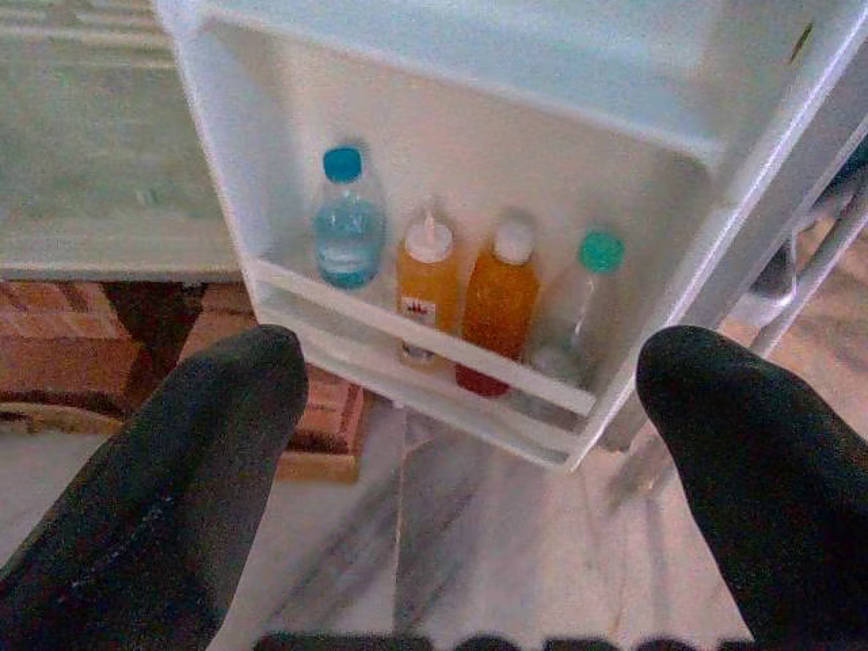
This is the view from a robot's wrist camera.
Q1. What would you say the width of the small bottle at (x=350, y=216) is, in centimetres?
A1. roughly 5.5 cm

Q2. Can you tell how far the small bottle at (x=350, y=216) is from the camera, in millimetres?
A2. roughly 432 mm

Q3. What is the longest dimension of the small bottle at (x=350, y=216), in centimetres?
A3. roughly 11.5 cm

